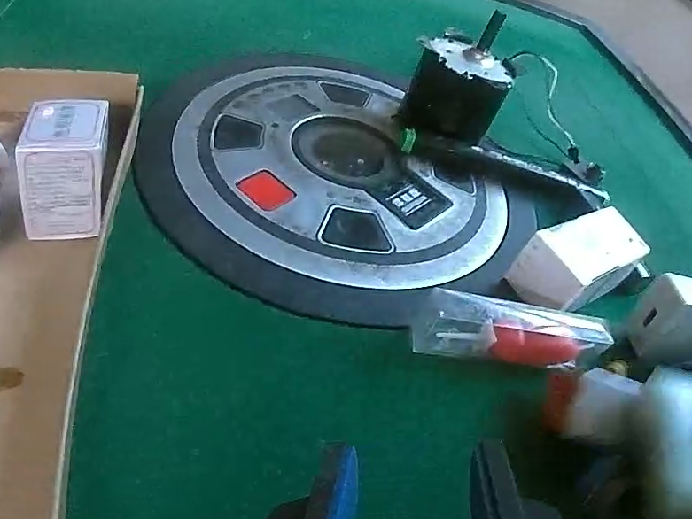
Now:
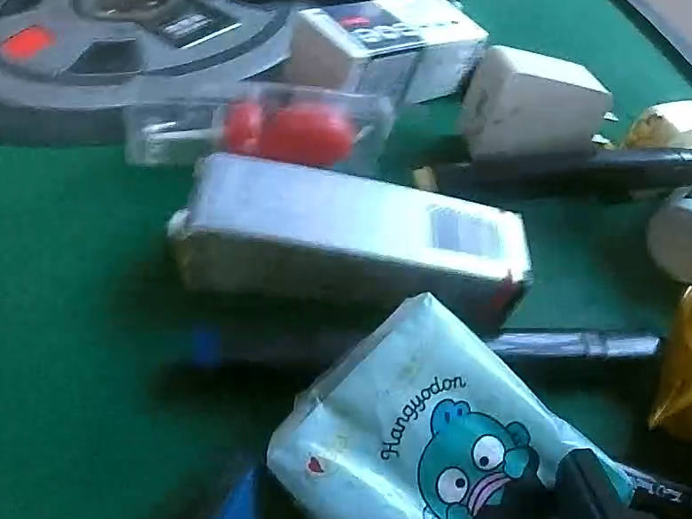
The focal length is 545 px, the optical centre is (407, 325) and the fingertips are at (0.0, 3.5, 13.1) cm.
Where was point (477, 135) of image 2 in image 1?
[642, 340]
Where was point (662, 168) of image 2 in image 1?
out of view
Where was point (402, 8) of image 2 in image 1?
[598, 228]
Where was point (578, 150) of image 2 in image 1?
out of view
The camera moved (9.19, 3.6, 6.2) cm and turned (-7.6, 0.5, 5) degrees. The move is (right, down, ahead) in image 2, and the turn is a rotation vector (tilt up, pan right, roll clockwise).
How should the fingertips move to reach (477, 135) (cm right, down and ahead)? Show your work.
Same point in image 1: (642, 340)
Lens distortion: too large to triangulate
Depth: about 20.2 cm
Right of the camera: about 2.7 cm
Down from the camera: about -7.4 cm
From the fingertips = (right, down, depth) - fingertips = (2.7, -7.4, 20.2) - (0.0, 3.5, 13.1) = (2.7, -10.9, 7.1) cm
If I closed now, would that point be between the fingertips? no
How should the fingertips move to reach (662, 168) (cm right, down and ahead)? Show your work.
Same point in image 1: out of view, so can't triangulate
Depth: about 19.7 cm
Right of the camera: about 10.3 cm
Down from the camera: about -6.3 cm
From the fingertips = (right, down, depth) - fingertips = (10.3, -6.3, 19.7) - (0.0, 3.5, 13.1) = (10.3, -9.8, 6.6) cm
If I closed now, would that point be between the fingertips? no
